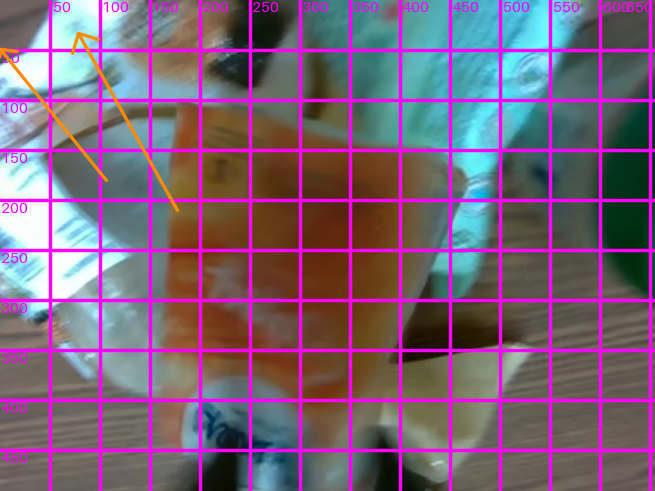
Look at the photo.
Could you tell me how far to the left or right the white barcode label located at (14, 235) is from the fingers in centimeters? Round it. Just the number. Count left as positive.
+9
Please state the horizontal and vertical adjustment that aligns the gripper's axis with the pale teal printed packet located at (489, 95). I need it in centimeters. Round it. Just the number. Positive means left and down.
(-4, -6)
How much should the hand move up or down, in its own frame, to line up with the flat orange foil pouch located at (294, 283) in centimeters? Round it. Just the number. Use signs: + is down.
-3
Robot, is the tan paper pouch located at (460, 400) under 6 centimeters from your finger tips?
no
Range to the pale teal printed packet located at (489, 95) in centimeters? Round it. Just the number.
13
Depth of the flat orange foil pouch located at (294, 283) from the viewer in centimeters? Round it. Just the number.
8
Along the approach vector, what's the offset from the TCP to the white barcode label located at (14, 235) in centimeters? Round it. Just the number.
7
